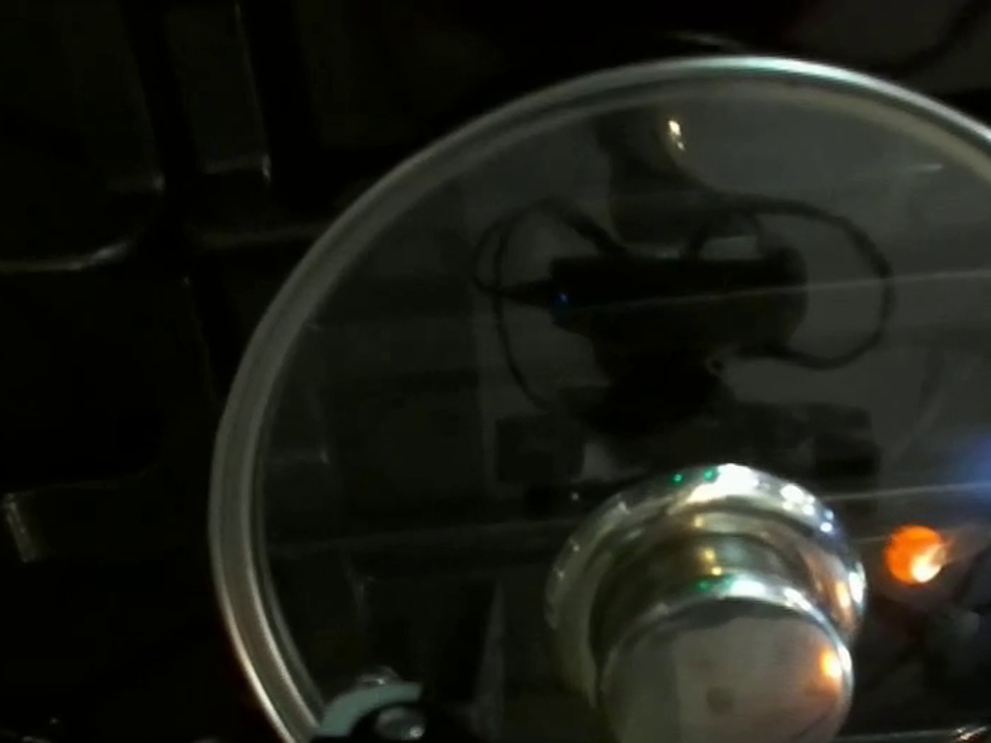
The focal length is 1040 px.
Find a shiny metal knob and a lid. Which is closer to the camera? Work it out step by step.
Shiny metal knob: at (708, 570), depth ≈ 17.4 cm
Lid: at (721, 267), depth ≈ 20.4 cm
Depths: 17.4 < 20.4
Closer: shiny metal knob
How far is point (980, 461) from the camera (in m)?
0.221
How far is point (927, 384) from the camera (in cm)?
21.4
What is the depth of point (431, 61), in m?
0.220
